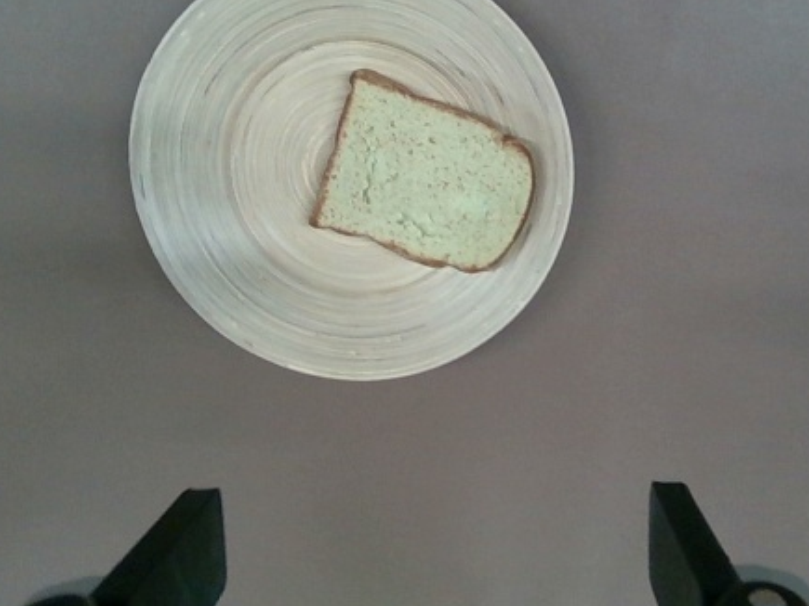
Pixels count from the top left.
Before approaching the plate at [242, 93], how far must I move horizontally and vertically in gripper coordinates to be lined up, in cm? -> left by 15.9 cm, up by 12.5 cm
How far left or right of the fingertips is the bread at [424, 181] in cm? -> left by 3.2 cm
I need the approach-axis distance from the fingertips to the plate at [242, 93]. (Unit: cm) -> 34.6 cm
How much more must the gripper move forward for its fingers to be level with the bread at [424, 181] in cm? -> 34.5 cm
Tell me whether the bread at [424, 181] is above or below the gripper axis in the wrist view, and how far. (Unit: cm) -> up by 6.4 cm
